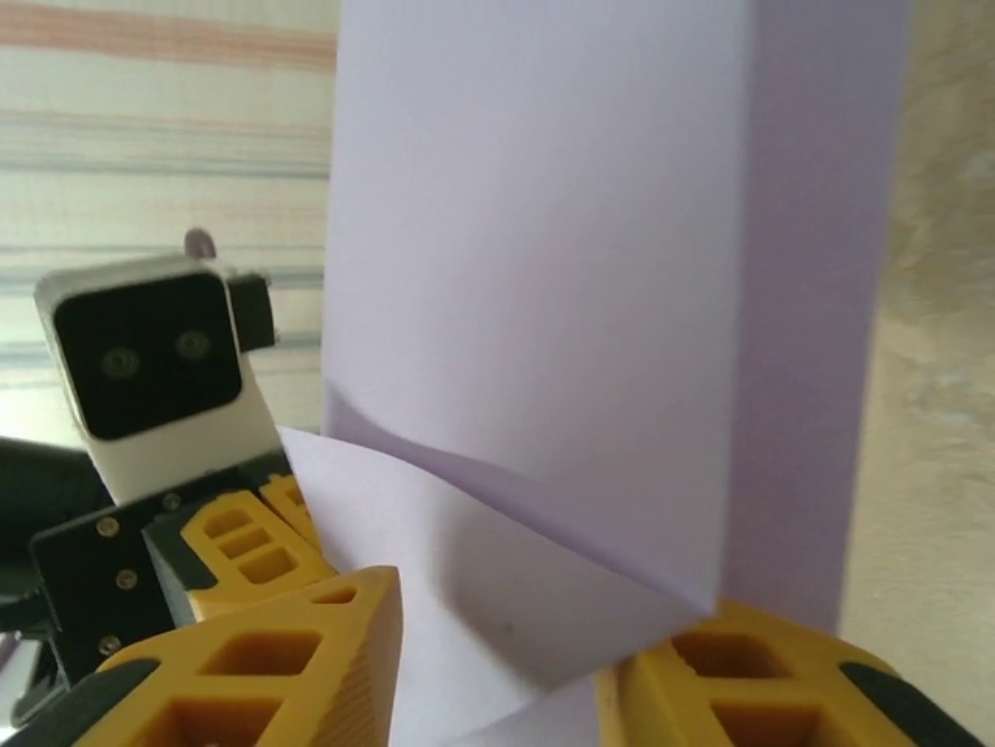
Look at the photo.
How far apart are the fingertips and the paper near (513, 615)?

0.6 centimetres

